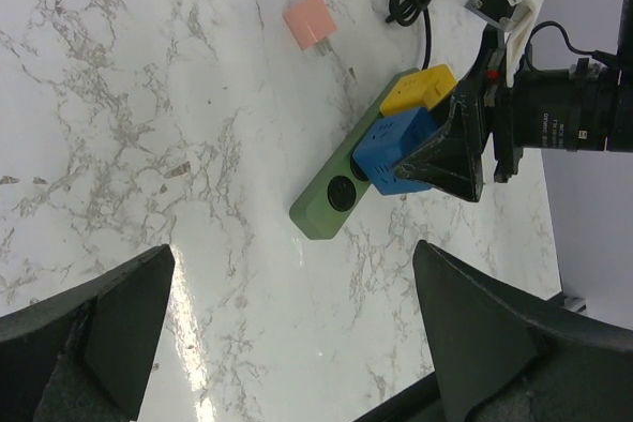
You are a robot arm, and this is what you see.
Name the object, the green power strip or the yellow plug, that is farther from the gripper's fingertips.
(a) the yellow plug
(b) the green power strip
a
Can you tell if your hand is to the right of the pink cube @ (310, 21)?
(a) No
(b) Yes
a
With a forward move of 0.1 metres, do the fingertips end up beyond where they'd be level with the pink cube @ (310, 21)?
(a) Yes
(b) No
b
vertically in the picture, does the pink cube @ (310, 21) go down or up to reach the green power strip?
(a) up
(b) down
b
